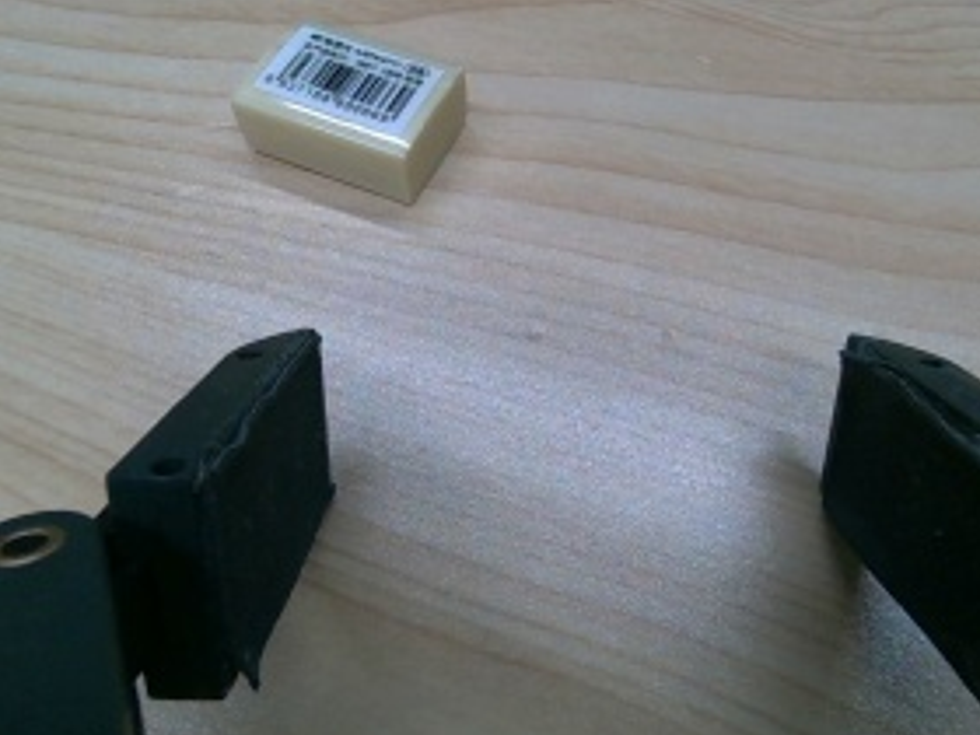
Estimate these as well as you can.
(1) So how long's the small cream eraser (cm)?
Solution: 3.4
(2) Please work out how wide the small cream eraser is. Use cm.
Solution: 2.3
